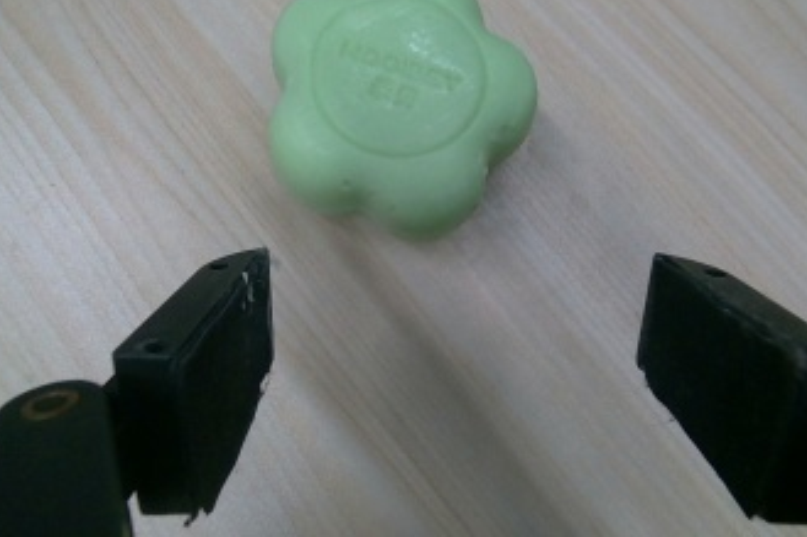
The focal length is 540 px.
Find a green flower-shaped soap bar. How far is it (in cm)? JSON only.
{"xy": [405, 109], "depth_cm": 11.6}
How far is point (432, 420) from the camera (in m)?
0.14
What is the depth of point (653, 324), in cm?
9.2
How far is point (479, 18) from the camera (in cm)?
12.6
